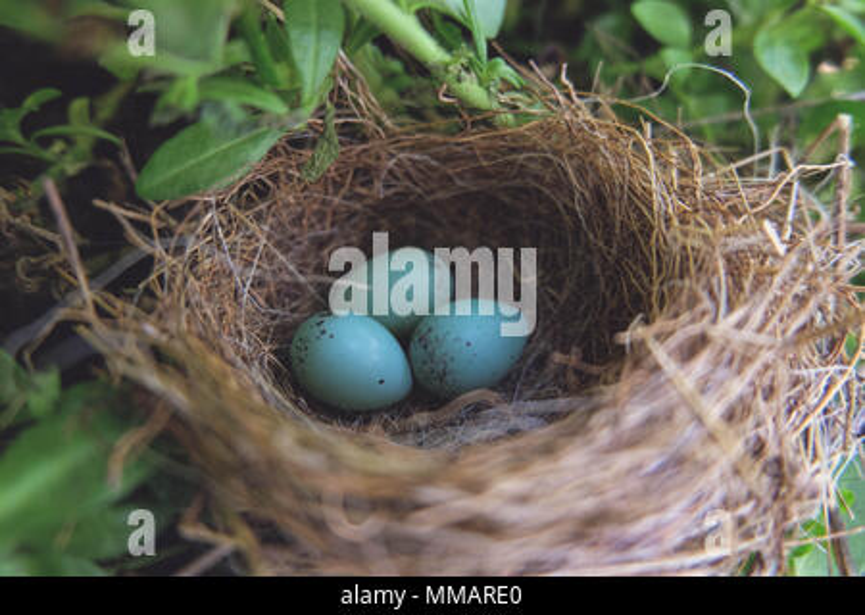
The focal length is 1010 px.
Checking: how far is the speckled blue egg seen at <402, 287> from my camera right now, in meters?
0.229 meters
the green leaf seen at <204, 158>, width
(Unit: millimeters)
12 millimeters
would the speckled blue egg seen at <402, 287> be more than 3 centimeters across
No
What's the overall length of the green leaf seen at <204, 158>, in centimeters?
2.9 centimeters
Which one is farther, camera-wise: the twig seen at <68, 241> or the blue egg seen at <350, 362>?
The blue egg
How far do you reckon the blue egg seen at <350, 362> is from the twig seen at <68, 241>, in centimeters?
6.4 centimeters
